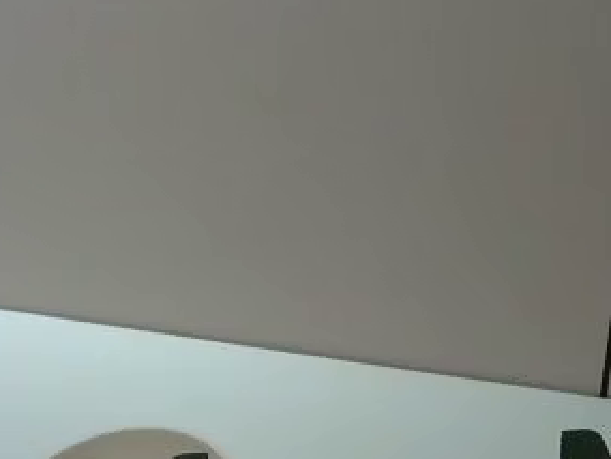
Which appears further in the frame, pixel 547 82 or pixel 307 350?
pixel 307 350

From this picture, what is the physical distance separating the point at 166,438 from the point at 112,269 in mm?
311

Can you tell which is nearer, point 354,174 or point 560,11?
point 560,11

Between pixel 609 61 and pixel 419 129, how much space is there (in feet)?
0.397

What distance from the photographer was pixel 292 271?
0.601 m

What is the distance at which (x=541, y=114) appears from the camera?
1.613 ft

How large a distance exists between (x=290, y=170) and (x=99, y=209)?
0.520ft

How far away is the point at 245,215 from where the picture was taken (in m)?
0.595

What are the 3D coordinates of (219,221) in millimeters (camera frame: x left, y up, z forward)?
(60, 6, 604)

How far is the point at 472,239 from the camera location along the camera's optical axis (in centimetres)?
54.2

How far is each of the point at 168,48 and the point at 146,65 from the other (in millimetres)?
21

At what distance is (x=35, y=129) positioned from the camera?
2.043ft

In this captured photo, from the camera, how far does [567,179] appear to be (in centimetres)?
50.3

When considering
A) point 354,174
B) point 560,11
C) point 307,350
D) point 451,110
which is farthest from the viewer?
point 307,350

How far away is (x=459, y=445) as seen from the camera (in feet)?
1.717

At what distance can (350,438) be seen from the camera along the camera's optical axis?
0.534 meters

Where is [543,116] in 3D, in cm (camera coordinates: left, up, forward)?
(-14.1, 6.7, 49.2)

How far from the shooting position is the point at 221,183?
0.590 meters

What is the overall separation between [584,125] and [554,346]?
0.156 meters

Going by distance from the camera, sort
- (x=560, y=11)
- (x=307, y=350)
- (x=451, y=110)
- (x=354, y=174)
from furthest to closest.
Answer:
1. (x=307, y=350)
2. (x=354, y=174)
3. (x=451, y=110)
4. (x=560, y=11)

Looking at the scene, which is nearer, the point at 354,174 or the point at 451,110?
the point at 451,110

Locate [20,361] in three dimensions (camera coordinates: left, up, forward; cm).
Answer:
(20.6, -9.6, 62.9)

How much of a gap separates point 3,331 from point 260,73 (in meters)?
0.298
